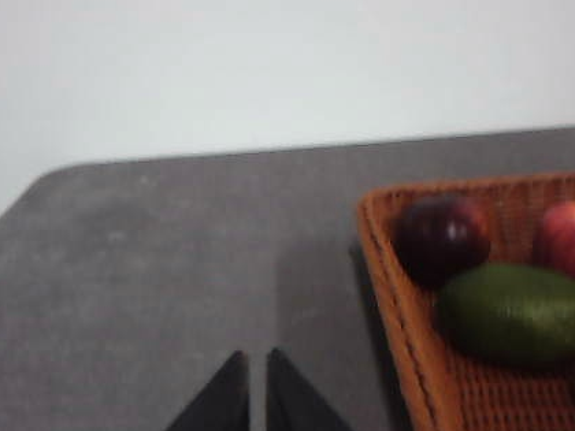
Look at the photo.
Which lies at a shorter distance from the camera: the surface at column 81, row 86 or the surface at column 301, row 260?
=> the surface at column 301, row 260
Given the surface at column 312, row 416 and the surface at column 503, row 330, return the one farther from the camera.
=> the surface at column 503, row 330
Camera-to-surface at column 19, row 84 range? No need to be exact.
=> roughly 71 cm
How far away does the surface at column 318, row 58 sit from the point where this was shot? No need to be exact.
=> roughly 71 cm
Find the depth of the surface at column 385, row 293. No need to be exact.
=> roughly 34 cm
